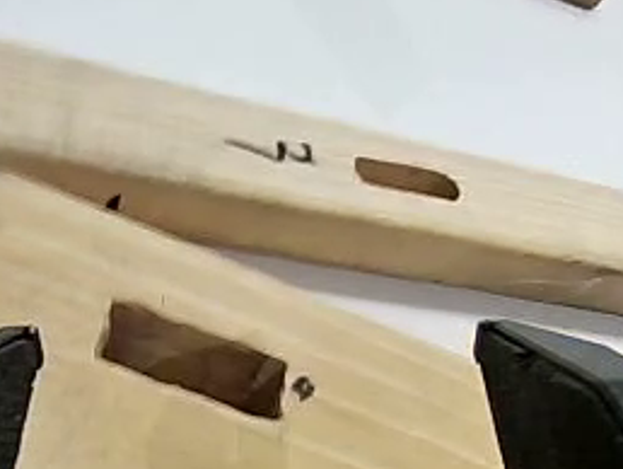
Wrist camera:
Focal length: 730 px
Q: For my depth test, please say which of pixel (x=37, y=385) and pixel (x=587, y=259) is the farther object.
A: pixel (x=587, y=259)
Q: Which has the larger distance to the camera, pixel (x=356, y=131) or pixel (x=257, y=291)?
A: pixel (x=356, y=131)
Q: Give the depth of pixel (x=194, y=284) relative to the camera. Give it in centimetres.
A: 12.7 centimeters
